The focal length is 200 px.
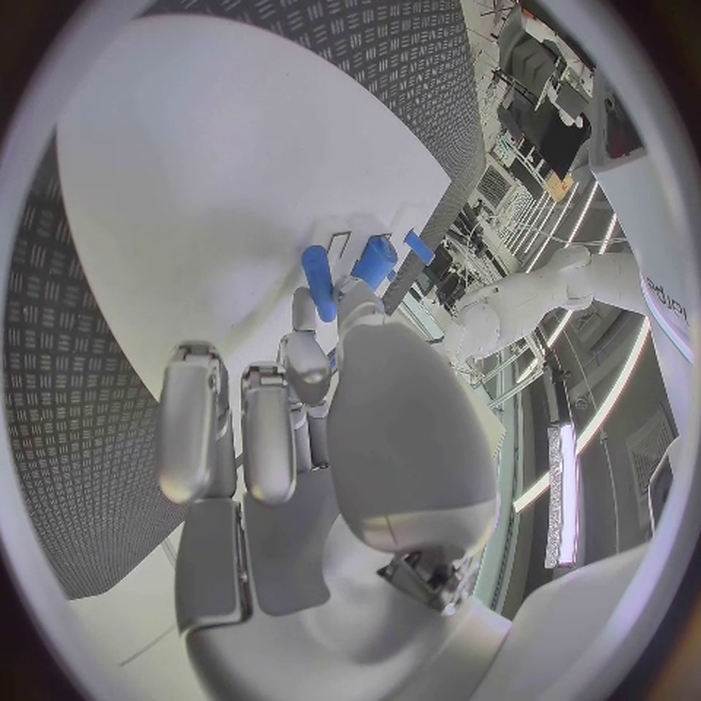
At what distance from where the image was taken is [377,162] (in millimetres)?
110

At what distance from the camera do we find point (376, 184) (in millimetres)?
125

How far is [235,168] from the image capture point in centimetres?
5.4

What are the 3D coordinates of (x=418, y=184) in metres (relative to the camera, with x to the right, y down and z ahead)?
(0.080, -0.142, 0.175)

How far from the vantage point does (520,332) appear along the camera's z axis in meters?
0.317

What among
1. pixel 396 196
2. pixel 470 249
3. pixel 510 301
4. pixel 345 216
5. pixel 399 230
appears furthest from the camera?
pixel 470 249

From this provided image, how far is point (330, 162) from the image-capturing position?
0.279ft

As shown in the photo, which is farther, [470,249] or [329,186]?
[470,249]

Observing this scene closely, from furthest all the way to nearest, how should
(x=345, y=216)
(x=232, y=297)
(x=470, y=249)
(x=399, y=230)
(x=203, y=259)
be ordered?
(x=470, y=249), (x=399, y=230), (x=345, y=216), (x=232, y=297), (x=203, y=259)

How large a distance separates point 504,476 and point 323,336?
11.078 ft

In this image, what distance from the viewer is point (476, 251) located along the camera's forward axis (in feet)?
2.144

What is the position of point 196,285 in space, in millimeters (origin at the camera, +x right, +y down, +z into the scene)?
(-66, -23, 71)

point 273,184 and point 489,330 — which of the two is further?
point 489,330

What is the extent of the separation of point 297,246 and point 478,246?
825mm

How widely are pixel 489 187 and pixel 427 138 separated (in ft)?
8.861

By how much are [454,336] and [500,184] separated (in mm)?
2606

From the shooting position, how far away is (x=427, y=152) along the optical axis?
143mm

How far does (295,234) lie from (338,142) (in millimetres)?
47

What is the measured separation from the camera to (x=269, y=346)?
0.527 ft

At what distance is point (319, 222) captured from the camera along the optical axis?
0.110 meters

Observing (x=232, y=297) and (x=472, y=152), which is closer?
(x=232, y=297)

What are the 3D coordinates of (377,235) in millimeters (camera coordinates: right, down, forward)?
(26, -71, 142)

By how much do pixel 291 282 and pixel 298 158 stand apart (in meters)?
0.068
